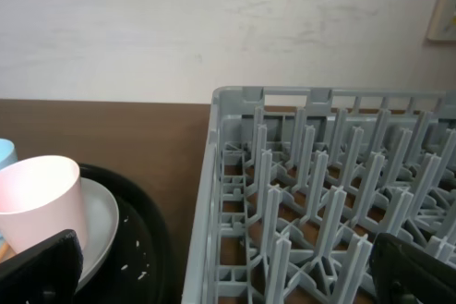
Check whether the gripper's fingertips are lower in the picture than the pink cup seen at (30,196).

yes

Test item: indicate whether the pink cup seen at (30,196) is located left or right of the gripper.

left

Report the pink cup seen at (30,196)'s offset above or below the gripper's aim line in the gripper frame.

down 9.8 centimeters

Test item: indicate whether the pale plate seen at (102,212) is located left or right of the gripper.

left

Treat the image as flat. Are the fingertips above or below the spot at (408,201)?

below

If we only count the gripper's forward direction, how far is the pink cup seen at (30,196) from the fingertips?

16.0 centimeters

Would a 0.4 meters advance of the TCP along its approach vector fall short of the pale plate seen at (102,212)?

no

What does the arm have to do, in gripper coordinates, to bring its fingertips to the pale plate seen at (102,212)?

left 13.5 centimeters; down 14.3 centimeters; forward 19.5 centimeters

